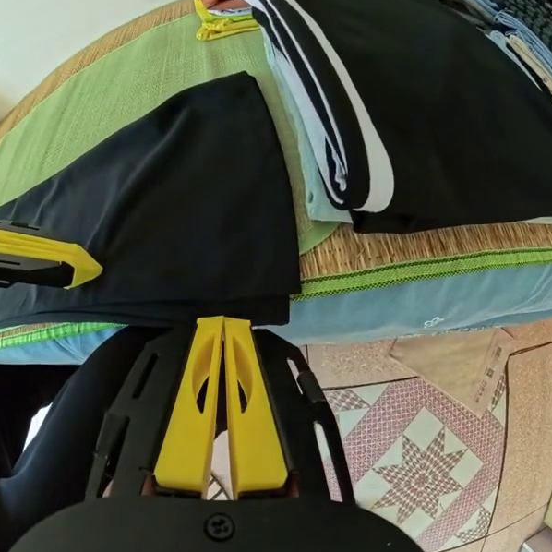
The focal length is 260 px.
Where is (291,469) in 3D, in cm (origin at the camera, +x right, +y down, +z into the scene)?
(0.6, 4.9, 5.5)

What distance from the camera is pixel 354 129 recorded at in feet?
0.415

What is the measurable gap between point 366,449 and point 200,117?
0.840 metres

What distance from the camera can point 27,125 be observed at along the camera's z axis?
47.6 cm

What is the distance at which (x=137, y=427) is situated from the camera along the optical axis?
56mm

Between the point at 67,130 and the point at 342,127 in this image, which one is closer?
the point at 342,127

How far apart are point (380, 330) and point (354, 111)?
21.6cm

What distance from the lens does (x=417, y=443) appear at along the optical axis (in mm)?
608

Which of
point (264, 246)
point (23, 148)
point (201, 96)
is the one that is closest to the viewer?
point (264, 246)

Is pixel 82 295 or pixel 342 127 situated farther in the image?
pixel 82 295

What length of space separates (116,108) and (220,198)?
0.326 metres

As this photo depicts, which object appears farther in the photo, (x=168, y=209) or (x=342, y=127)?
(x=168, y=209)

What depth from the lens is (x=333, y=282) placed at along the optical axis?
0.664 feet

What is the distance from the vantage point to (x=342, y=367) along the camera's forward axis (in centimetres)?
71.3

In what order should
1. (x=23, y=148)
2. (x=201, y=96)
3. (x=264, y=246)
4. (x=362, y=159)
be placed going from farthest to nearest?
(x=23, y=148) > (x=201, y=96) > (x=264, y=246) > (x=362, y=159)

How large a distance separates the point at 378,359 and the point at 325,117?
27.75 inches

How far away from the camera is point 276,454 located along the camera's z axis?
0.059 meters

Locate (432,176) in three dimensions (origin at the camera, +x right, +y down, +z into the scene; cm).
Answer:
(10.2, -6.6, 15.1)

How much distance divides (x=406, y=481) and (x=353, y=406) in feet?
0.994

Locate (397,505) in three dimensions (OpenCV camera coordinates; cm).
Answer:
(41.8, 65.1, 55.3)

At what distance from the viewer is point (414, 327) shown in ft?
0.866

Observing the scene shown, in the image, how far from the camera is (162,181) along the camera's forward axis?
0.814 ft

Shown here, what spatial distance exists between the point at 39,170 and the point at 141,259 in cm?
40.7
